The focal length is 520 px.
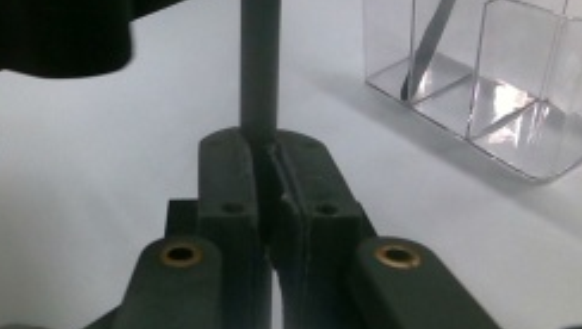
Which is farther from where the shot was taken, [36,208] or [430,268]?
[36,208]

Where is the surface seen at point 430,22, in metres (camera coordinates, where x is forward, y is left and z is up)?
(0.269, -0.068, 0.071)

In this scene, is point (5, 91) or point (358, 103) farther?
point (5, 91)

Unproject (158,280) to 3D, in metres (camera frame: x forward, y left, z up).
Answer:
(0.064, 0.017, -0.015)

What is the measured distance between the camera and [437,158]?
11.17 inches

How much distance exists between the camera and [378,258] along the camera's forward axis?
7.3 centimetres

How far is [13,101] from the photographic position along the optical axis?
380mm

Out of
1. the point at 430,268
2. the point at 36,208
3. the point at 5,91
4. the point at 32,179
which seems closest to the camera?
the point at 430,268

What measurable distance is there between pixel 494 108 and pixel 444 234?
0.066 m

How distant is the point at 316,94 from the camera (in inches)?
13.41

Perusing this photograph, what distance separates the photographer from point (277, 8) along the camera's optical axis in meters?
0.083

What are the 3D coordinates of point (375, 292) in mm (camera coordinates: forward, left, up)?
(67, -10, -16)

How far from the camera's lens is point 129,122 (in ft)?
1.110

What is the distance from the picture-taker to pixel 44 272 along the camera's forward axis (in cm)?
24.7

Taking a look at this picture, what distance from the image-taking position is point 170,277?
64mm

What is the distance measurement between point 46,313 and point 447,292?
0.216 m

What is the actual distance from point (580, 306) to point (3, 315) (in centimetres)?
24.5

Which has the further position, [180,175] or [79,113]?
[79,113]

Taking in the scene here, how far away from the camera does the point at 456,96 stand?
10.93 inches

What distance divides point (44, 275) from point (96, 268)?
2.8cm

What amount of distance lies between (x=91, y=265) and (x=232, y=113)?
134 mm

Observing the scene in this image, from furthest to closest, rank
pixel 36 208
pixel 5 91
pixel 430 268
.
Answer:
1. pixel 5 91
2. pixel 36 208
3. pixel 430 268

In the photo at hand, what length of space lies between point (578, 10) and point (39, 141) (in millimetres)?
320
